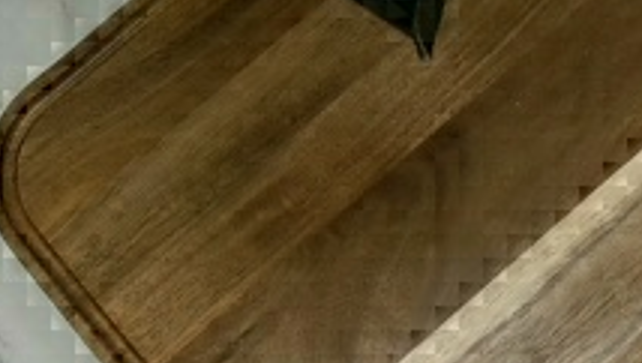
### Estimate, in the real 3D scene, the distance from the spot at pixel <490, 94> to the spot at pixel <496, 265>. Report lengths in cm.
around 8.4 cm

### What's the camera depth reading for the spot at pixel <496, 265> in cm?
around 43.5 cm

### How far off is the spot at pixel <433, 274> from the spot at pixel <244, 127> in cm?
around 11.8 cm

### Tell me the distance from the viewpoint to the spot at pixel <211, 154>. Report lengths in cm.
around 46.0 cm

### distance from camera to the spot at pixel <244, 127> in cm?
around 46.1 cm

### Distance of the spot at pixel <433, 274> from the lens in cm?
around 43.7 cm

